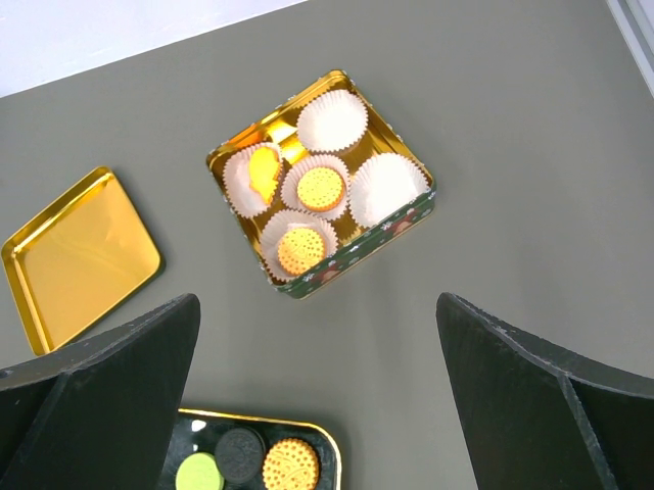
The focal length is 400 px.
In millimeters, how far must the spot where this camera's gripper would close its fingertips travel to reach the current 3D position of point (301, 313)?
244

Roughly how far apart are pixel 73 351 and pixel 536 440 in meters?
0.102

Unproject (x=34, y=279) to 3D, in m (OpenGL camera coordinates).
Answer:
(-0.358, -0.038, -0.484)

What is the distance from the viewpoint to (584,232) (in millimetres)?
349

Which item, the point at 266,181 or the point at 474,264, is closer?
the point at 474,264

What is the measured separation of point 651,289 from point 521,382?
0.326 metres

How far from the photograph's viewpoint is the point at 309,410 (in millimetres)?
359

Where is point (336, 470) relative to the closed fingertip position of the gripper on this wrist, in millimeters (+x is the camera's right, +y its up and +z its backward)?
(12, -162, -177)

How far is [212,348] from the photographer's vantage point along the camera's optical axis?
0.400m

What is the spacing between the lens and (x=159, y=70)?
21.45 inches

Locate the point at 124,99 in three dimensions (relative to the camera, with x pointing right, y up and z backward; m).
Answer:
(-0.278, 0.205, -0.545)

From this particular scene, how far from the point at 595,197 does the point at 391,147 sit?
0.190 meters

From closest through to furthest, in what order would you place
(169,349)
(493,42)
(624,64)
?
(169,349), (624,64), (493,42)

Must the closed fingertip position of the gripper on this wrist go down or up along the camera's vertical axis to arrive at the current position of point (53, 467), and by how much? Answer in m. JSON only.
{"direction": "down", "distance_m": 0.019}

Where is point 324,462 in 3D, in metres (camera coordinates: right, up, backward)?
(-0.002, -0.182, -0.336)

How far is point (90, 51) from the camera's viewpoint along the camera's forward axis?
0.567 m

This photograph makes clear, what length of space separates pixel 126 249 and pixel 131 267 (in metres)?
0.026

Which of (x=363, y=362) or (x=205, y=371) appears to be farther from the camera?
(x=205, y=371)

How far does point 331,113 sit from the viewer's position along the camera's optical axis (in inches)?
16.49

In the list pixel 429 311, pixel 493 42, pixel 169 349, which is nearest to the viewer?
pixel 169 349

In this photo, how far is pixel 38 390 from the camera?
66mm

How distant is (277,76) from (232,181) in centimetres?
16.0

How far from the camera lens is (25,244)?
19.86 inches

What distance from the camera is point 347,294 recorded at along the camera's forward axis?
1.258ft

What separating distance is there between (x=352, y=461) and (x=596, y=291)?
0.251 m

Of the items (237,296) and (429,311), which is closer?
(429,311)

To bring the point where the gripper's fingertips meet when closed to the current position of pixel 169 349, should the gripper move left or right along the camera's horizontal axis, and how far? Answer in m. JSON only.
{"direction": "left", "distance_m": 0.044}
